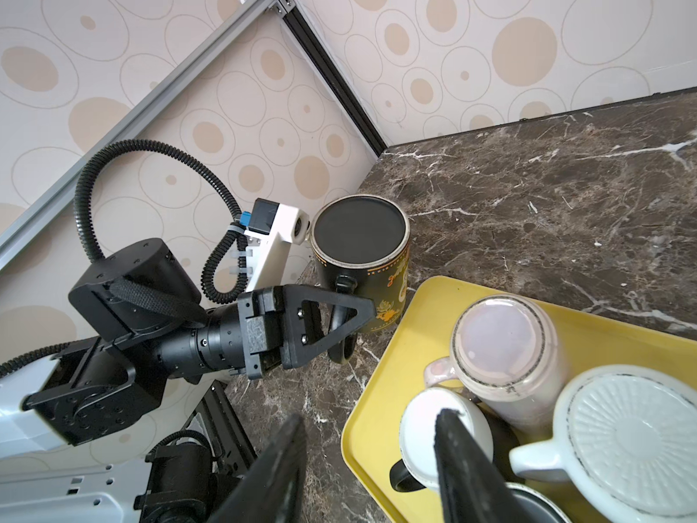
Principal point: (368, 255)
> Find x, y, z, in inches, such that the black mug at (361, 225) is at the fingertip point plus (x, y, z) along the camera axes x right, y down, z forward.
(-0.3, -3.2, 8.1)
